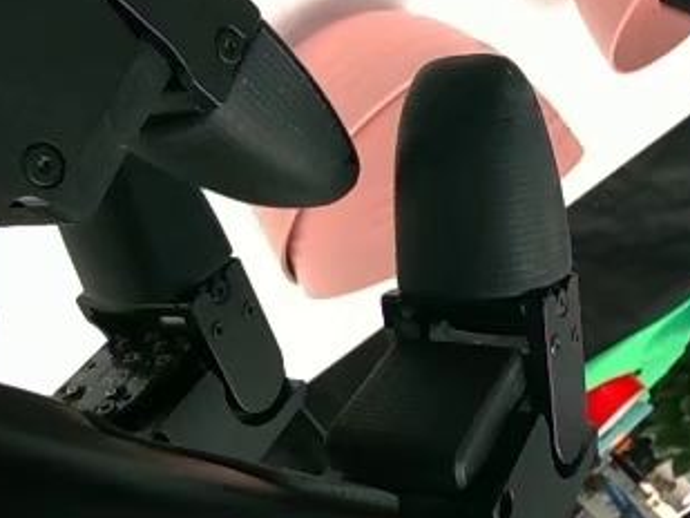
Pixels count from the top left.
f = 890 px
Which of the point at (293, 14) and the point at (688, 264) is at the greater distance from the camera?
the point at (688, 264)
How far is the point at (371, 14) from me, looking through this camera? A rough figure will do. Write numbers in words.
thirty-four centimetres
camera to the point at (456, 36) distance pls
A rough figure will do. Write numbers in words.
thirty-four centimetres
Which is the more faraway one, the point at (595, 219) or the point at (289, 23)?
the point at (595, 219)
